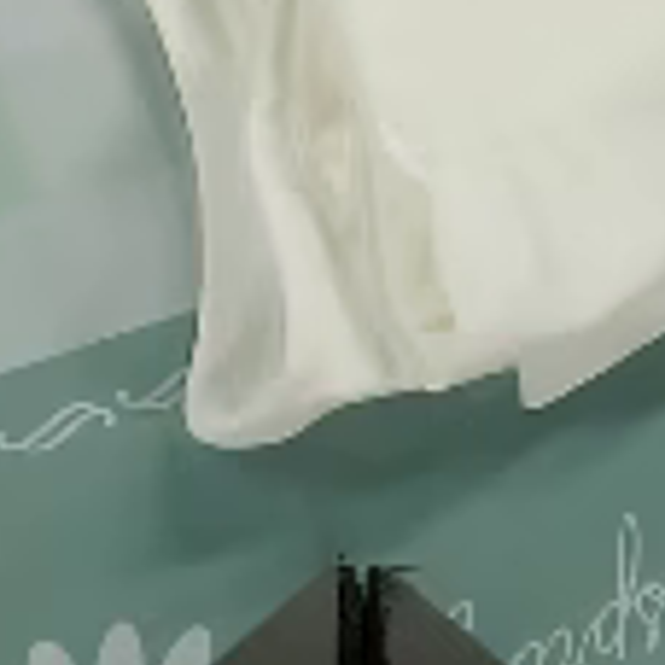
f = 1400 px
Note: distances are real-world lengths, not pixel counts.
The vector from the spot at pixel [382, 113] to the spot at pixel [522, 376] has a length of 9 centimetres.
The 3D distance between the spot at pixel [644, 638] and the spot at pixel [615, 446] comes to 6 centimetres.
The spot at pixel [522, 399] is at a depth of 42 centimetres.
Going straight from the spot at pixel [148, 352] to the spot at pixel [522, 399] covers 12 centimetres.
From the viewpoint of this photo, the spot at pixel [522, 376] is 42 centimetres away.
